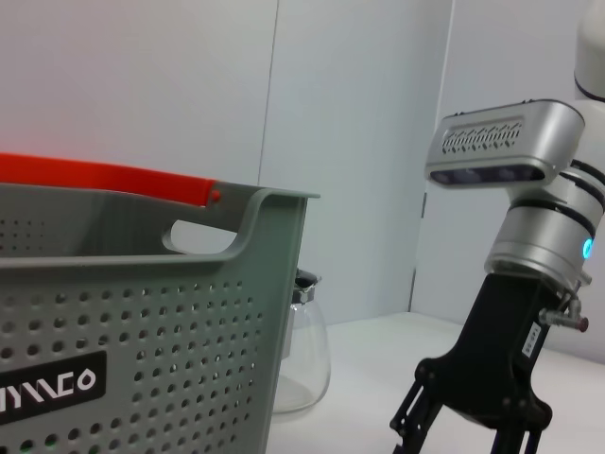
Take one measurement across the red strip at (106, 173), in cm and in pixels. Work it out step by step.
Real size ≈ 2.3 cm
Opposite edges: (105, 189), (108, 164)
Size in pixels = √((108 − 105)² + (189 − 164)²) = 25 px
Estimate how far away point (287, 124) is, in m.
0.70
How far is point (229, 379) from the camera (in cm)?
32.7
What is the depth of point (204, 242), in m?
0.65
